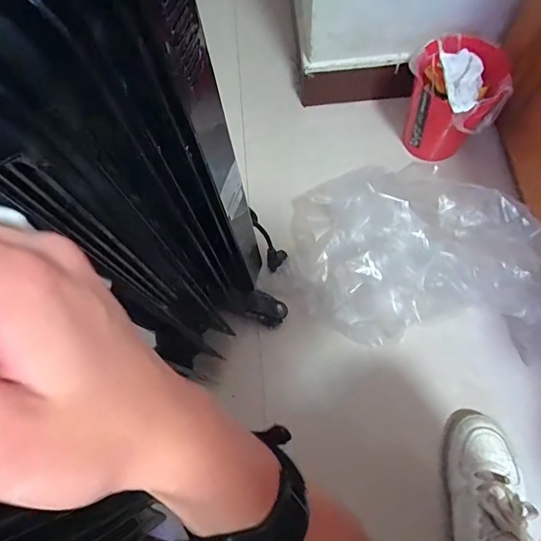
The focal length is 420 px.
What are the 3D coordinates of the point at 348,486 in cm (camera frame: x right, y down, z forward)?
(13.3, 37.0, 72.5)

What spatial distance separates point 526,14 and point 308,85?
1.240ft

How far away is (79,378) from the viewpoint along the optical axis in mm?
133

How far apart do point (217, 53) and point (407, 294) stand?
67.6 cm

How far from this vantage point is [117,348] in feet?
0.493

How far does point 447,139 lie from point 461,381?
40.5 cm

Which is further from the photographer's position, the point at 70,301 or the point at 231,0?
the point at 231,0

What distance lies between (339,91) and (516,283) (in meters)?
0.487

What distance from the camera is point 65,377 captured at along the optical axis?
0.130 metres

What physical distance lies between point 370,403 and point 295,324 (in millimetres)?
182

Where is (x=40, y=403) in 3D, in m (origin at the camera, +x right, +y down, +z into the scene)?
(-0.067, 0.039, 0.123)

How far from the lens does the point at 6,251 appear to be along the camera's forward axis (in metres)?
0.128

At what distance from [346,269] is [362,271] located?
0.079ft

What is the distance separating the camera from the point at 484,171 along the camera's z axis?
782 millimetres

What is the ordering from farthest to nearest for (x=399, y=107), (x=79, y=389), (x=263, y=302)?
(x=399, y=107), (x=263, y=302), (x=79, y=389)

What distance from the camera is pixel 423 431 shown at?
69.3 centimetres

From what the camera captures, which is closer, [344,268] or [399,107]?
[344,268]

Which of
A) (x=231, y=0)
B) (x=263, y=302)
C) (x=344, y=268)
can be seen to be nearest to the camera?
(x=344, y=268)

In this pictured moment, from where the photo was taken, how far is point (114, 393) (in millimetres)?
143

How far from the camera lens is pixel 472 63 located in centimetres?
66.7

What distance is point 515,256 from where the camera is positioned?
0.636 metres

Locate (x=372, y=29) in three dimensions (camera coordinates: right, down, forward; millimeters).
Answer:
(187, -441, 774)
